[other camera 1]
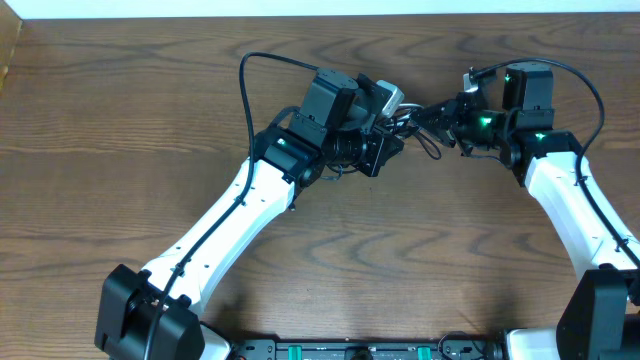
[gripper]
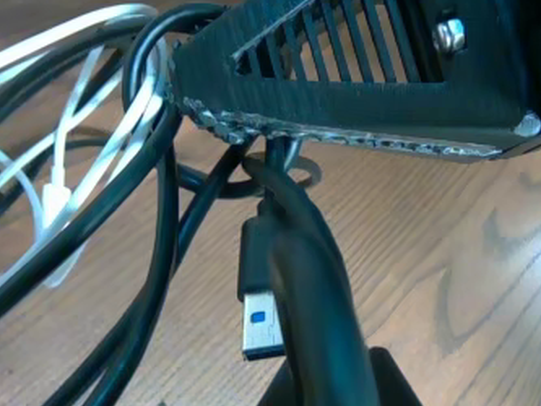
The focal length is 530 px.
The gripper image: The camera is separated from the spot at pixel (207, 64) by 12 centimeters.
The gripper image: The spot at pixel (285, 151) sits 13 centimeters from the camera.
